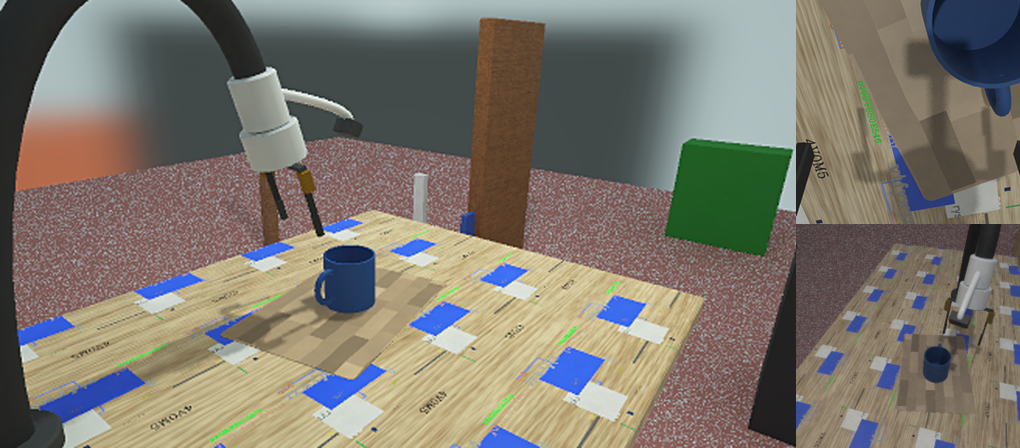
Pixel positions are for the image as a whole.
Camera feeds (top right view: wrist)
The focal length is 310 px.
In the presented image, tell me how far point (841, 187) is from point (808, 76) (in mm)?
123

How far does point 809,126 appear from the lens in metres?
0.29

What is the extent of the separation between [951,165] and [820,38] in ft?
0.57

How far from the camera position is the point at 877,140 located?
0.30 m

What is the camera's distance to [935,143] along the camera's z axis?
30.2cm

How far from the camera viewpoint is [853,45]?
25.9 cm

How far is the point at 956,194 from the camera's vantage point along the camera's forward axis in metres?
0.33

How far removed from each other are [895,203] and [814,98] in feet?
0.47

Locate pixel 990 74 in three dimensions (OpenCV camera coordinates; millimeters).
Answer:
(54, -25, 202)

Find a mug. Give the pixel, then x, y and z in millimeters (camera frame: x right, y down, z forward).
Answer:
[996,29], at (72, -67, 249)

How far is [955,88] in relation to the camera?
0.28 m

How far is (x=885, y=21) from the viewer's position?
0.822ft

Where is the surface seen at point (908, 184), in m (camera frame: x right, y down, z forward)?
(0.000, 0.076, 0.326)

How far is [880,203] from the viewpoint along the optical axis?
13.28 inches
